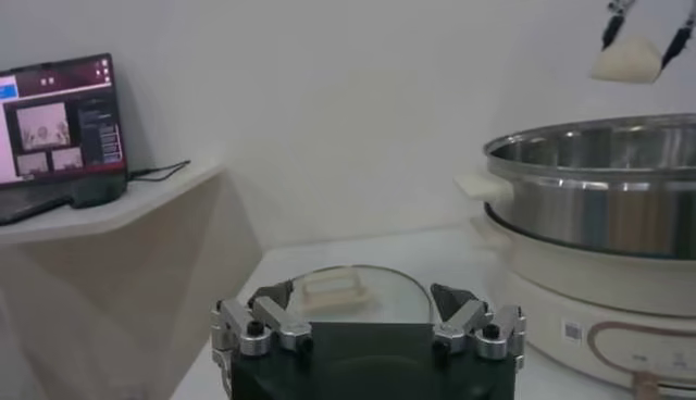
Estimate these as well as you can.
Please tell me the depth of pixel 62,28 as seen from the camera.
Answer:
721 mm
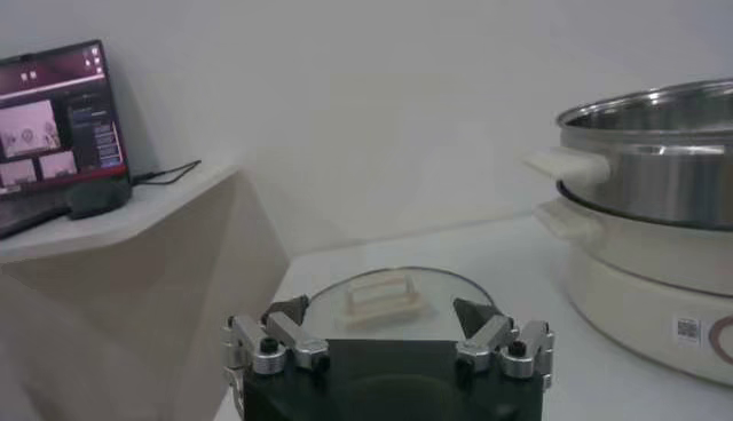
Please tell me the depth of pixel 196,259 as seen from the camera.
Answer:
799 mm
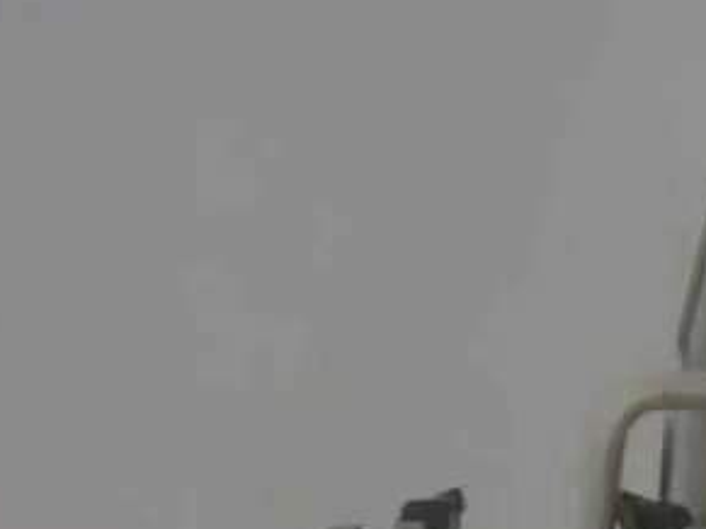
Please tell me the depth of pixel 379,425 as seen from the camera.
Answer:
527 mm
